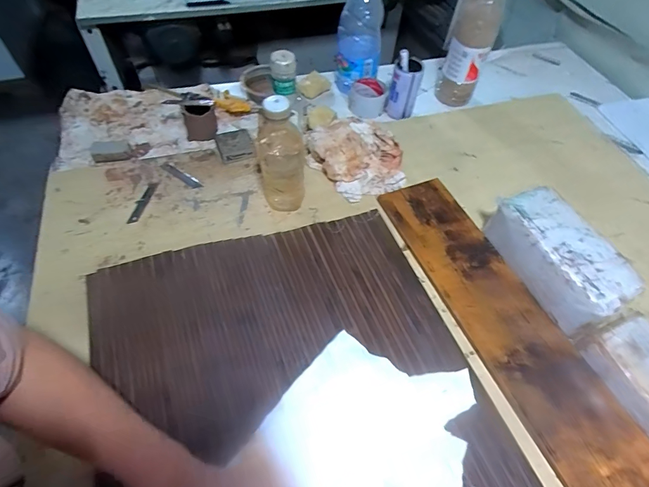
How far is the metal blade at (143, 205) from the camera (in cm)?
67.2
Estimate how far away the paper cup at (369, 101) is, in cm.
88.2
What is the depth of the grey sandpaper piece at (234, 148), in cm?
74.8
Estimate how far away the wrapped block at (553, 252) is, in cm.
58.3
